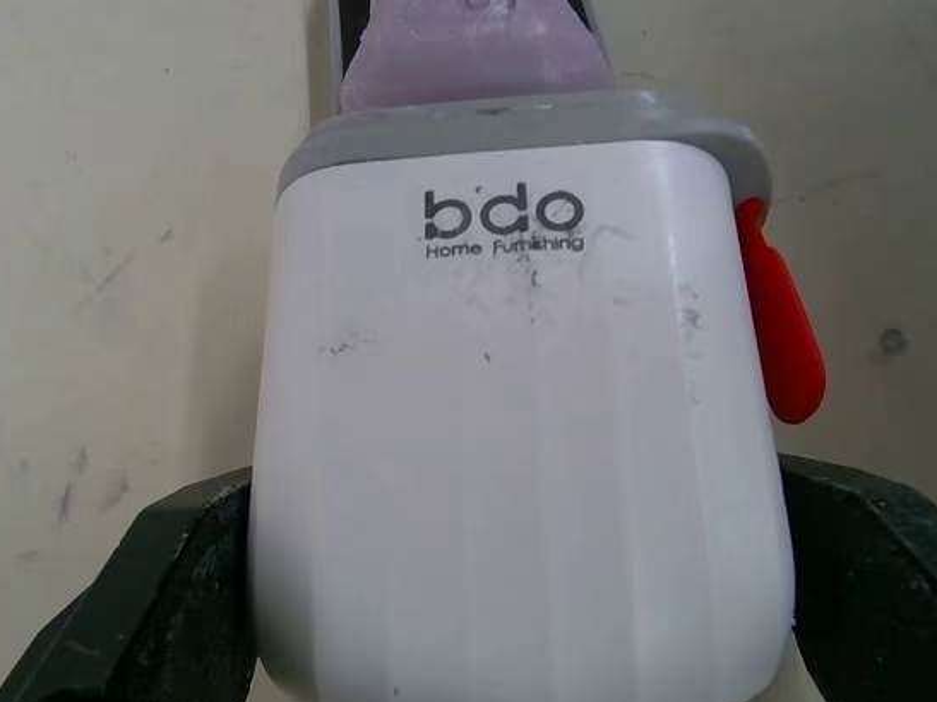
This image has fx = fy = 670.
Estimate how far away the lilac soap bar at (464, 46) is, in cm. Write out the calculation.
Actual size ≈ 3.9 cm
Edge pixels: (356, 56), (591, 36)
Size in pixels = √((591 − 356)² + (56 − 36)²) = 236 px
Distance from the camera = focal length × actual size ÷ size in pixels = 670 × 3.9 ÷ 236 = 11.1 cm
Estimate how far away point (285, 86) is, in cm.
15.2
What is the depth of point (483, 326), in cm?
7.5
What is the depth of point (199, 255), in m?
0.135
